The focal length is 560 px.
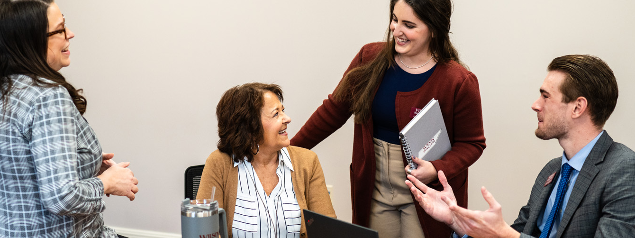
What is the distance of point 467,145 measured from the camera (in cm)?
208

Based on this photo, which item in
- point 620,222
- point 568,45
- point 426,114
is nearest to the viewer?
point 620,222

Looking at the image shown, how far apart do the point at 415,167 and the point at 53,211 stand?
1163 millimetres

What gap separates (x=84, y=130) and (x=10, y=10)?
376 mm

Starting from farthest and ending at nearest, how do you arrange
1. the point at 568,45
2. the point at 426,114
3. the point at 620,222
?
the point at 568,45 → the point at 426,114 → the point at 620,222

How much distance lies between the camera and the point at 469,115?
81.2 inches

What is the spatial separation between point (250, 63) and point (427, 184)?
1.81 metres

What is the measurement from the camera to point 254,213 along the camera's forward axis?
202 centimetres

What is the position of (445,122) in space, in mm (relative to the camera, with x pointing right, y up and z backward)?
(482, -12, -2094)

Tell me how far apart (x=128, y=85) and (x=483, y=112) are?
2340 millimetres

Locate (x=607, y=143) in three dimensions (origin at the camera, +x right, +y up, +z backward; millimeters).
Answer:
(844, -72, -1602)

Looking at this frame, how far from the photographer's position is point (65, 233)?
1632 mm

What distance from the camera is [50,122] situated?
4.88 ft

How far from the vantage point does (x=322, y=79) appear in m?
3.39

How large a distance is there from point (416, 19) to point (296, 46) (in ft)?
5.00

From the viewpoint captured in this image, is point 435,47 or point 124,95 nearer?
point 435,47

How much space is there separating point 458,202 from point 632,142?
1.33m

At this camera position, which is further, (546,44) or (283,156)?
(546,44)

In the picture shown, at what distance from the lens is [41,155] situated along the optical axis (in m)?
1.48

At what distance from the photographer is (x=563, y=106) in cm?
168

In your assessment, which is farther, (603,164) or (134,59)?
(134,59)

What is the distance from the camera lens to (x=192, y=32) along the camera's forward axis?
3629 millimetres

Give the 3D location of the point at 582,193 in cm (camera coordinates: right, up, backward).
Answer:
(75, -21, -157)
